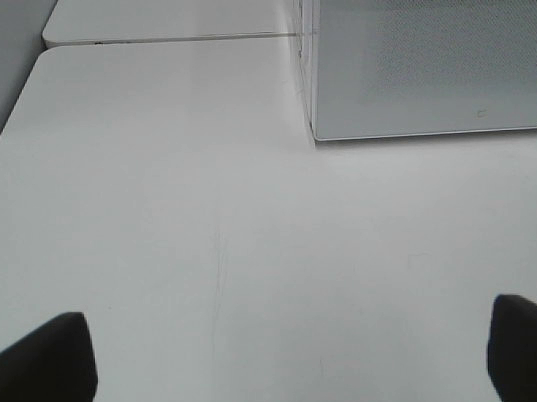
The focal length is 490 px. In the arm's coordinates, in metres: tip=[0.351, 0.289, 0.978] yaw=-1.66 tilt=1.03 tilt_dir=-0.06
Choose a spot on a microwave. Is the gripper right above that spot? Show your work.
Microwave: pixel (392, 67)
Spot straight below the gripper: below the picture
Gap right in the picture: about 0.090 m
Gap up in the picture: about 0.351 m
Picture right, in the arm's axes = (cos(yaw), sin(yaw)) = (cos(-1.66), sin(-1.66)) = (-0.089, -0.996)
Picture up, in the arm's axes = (-sin(yaw), cos(yaw)) = (0.996, -0.089)
Move = gap right * picture right + gap up * picture up = 0.090 * (-0.089, -0.996) + 0.351 * (0.996, -0.089) = (0.342, -0.121) m
Target = tip + move = (0.351, 0.289) + (0.342, -0.121) = (0.693, 0.168) m
Length of the move = sqrt(0.342^2 + (-0.121)^2) = 0.363 m
Lined up (within 0.02 m)? 0.363 >= 0.02, so no
